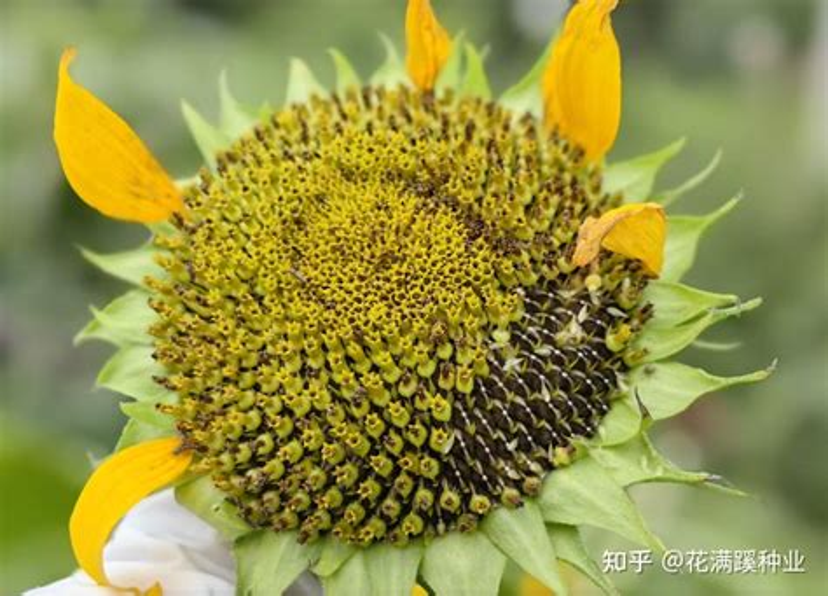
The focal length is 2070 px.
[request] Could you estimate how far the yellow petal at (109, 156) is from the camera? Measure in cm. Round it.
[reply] 67
